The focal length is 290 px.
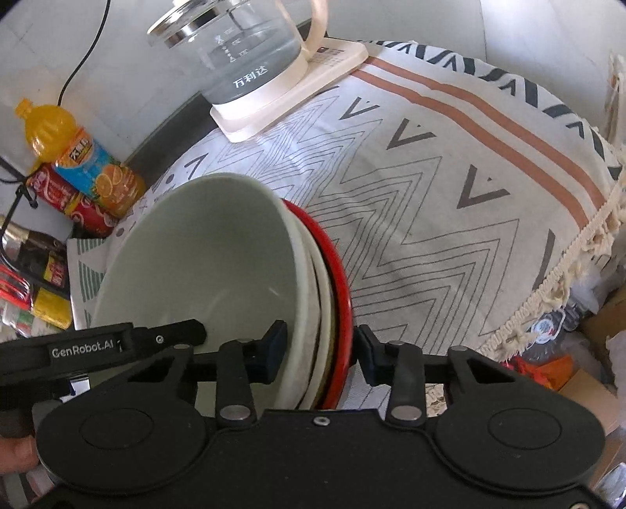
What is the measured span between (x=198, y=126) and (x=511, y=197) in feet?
1.498

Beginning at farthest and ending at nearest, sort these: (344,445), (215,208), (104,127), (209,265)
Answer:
1. (104,127)
2. (209,265)
3. (215,208)
4. (344,445)

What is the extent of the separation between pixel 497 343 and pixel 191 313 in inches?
7.83

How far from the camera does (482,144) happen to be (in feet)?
0.700

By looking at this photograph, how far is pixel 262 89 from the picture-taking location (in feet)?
1.001

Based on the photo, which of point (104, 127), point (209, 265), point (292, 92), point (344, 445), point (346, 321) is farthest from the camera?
point (104, 127)

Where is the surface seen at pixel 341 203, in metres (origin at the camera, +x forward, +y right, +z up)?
(0.241, 0.017, 0.046)

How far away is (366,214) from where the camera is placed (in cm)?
22.7

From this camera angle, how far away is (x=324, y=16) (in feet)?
0.952

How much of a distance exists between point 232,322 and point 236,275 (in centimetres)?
2.9

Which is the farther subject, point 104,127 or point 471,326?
point 104,127

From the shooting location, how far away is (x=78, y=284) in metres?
0.325

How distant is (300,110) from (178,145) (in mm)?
233

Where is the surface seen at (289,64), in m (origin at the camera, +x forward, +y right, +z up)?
(0.300, -0.039, 0.239)

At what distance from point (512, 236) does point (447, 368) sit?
0.145 meters

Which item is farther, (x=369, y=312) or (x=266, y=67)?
(x=266, y=67)

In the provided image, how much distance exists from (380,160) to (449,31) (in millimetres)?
706

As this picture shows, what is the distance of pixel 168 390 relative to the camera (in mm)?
60

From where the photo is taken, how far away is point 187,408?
0.175 ft

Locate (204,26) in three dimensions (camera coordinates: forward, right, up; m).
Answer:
(0.223, -0.128, 0.253)

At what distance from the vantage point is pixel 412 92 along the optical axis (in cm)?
27.2

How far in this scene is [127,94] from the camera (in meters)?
0.355

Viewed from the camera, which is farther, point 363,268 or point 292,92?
point 292,92
